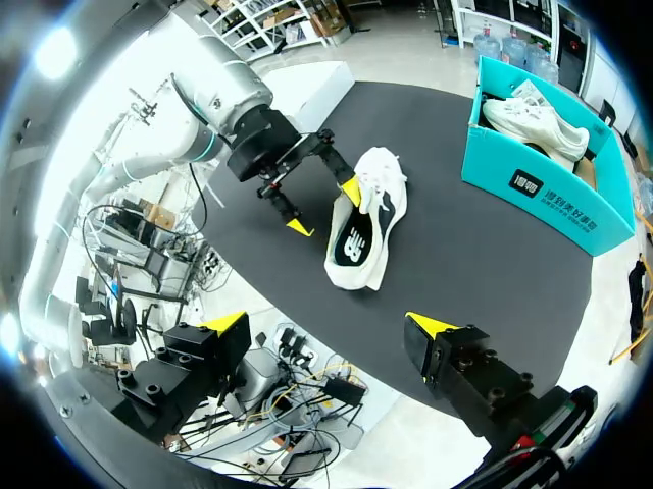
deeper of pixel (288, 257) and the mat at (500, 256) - Pixel (288, 257).
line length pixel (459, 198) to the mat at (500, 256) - 0.138 m.
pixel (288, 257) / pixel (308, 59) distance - 3.323 m.
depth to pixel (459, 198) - 0.358 m.
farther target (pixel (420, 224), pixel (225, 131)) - Pixel (420, 224).
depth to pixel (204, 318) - 1.580 m.
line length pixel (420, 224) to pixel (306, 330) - 0.305 m.
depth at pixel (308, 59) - 2.361 m.
